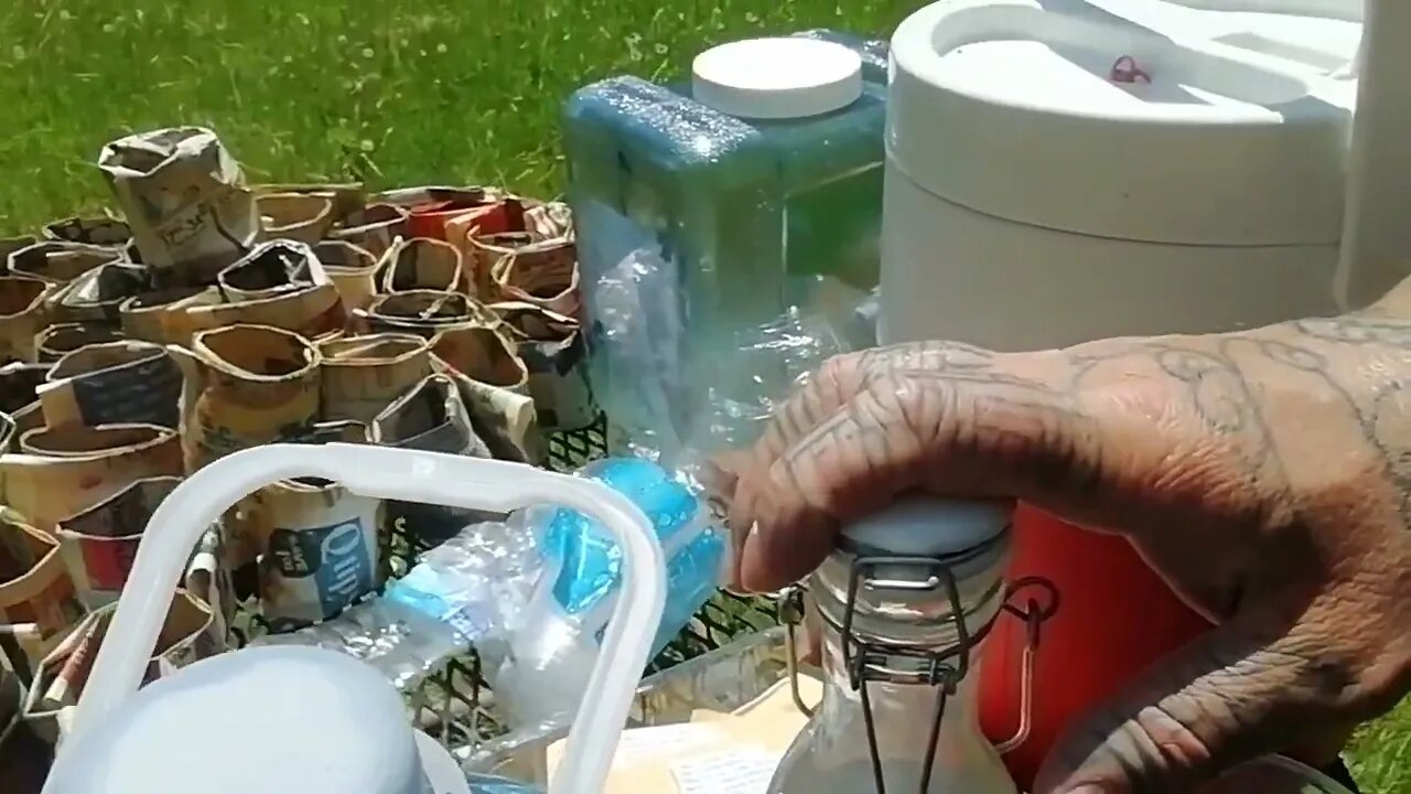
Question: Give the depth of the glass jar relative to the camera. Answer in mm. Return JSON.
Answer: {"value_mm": 581}

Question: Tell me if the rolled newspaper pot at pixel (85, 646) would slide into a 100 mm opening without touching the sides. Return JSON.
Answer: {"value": true}

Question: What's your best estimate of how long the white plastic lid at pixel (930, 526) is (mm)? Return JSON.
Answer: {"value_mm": 38}

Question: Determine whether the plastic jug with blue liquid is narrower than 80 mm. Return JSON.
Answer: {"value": false}

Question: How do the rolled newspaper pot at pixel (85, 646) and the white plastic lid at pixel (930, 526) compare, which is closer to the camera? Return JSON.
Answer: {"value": "white plastic lid"}

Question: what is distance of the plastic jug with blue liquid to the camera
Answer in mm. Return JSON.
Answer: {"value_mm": 1097}

